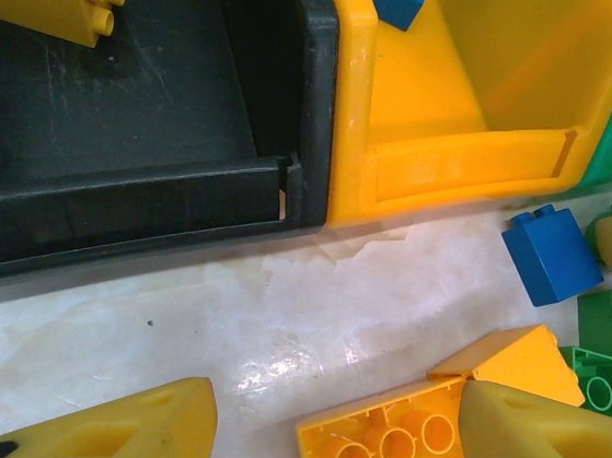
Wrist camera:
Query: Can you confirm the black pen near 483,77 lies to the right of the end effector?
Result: black pen not visible
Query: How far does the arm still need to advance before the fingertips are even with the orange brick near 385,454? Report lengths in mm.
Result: 28
